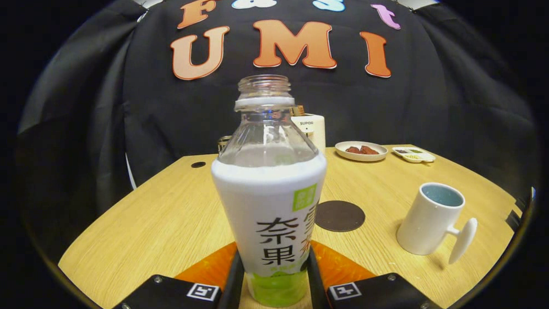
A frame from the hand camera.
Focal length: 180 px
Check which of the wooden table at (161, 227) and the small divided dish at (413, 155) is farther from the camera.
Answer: The small divided dish.
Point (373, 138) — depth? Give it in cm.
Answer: 72 cm.
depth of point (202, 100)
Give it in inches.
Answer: 26 in.
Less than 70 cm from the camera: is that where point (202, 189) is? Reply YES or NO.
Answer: YES.
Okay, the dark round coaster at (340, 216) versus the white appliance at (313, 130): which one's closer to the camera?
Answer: The dark round coaster.
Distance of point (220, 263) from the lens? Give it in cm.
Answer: 10 cm.
